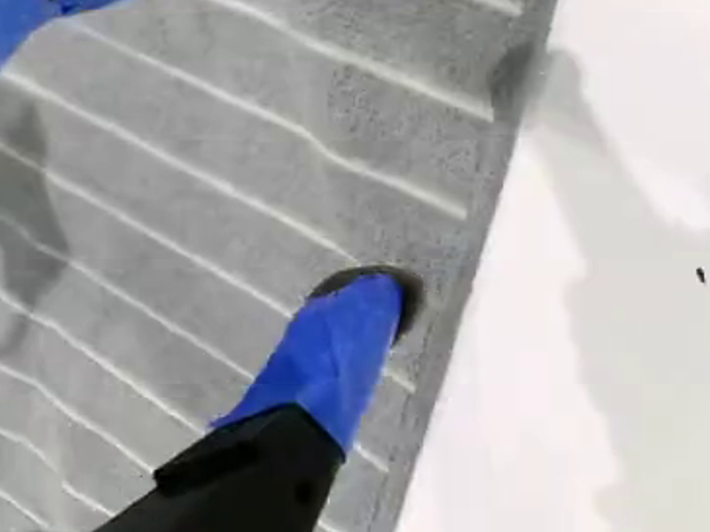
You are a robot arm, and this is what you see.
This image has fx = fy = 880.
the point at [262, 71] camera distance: 240 millimetres
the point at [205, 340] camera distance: 276 millimetres
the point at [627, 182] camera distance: 188 millimetres
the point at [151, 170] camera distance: 274 millimetres
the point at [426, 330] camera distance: 228 millimetres
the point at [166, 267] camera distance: 280 millimetres
